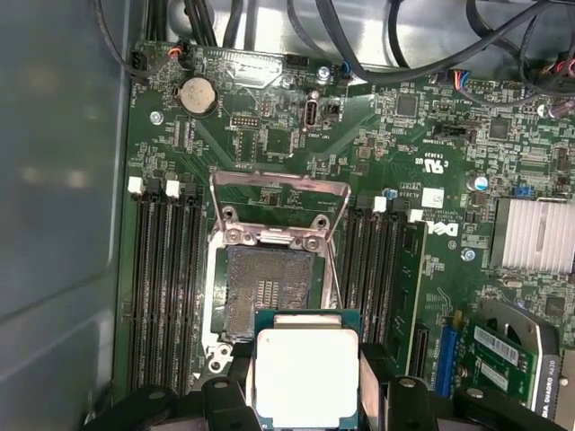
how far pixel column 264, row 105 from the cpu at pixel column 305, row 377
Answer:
~14.9 cm
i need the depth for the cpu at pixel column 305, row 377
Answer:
~14.3 cm
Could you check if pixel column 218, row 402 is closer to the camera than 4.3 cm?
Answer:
no
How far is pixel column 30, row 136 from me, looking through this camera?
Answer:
~13.0 cm
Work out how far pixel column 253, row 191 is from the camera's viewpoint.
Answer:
~21.4 cm
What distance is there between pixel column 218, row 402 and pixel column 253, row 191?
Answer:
~13.5 cm
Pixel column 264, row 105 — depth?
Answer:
~21.1 cm
